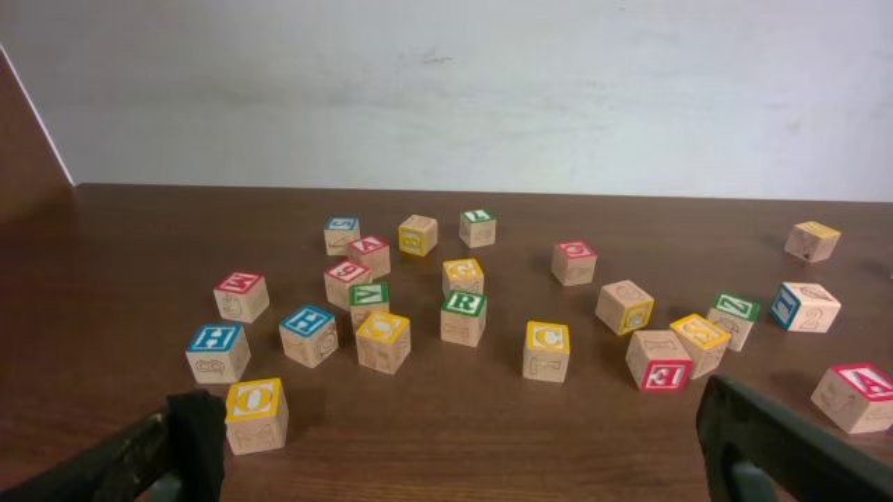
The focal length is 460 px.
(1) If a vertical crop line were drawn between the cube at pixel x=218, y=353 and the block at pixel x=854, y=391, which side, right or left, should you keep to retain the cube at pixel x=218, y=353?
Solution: Left
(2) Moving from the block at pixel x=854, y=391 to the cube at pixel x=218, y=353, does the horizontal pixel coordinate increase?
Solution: No
